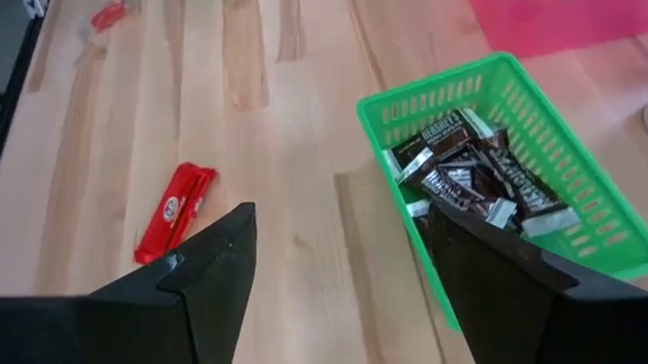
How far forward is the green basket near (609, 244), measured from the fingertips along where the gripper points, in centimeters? 7.7 centimeters
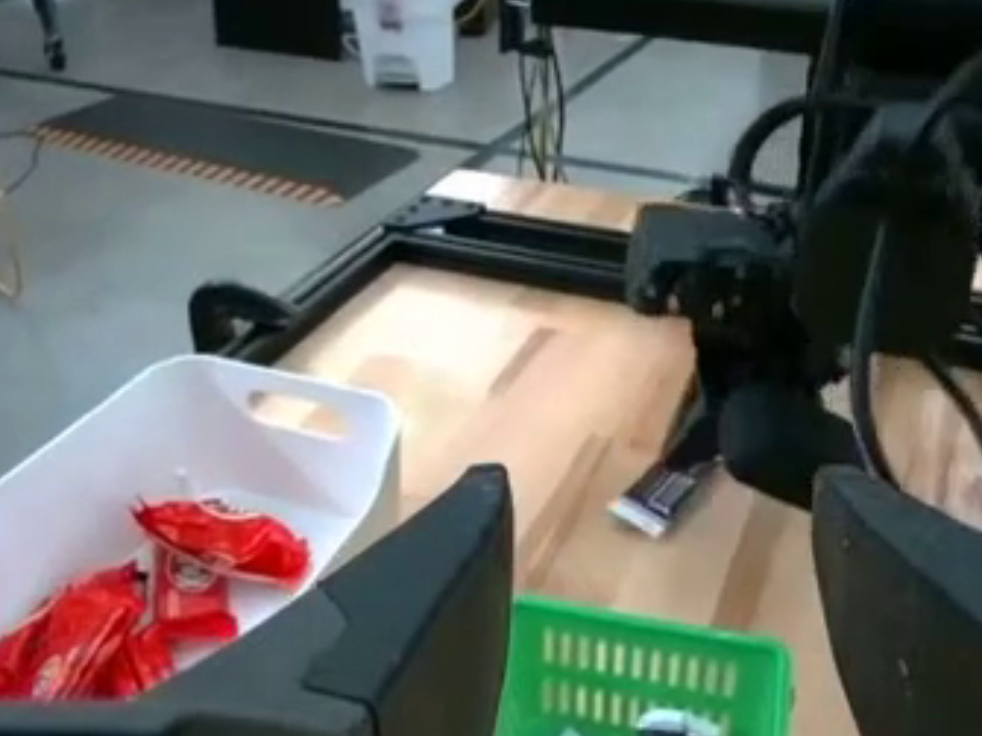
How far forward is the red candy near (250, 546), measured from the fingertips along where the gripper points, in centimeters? 27.6 centimeters
